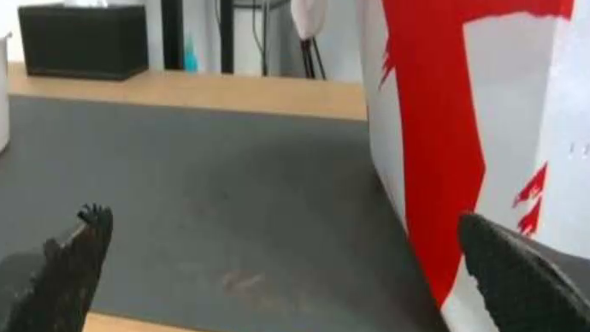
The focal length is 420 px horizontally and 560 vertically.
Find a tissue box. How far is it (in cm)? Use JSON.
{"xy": [70, 40], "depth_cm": 76.2}
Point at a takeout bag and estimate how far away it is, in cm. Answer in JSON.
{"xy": [512, 26], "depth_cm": 17.0}
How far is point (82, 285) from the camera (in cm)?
10.6
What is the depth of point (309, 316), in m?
0.265
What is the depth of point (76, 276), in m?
0.103
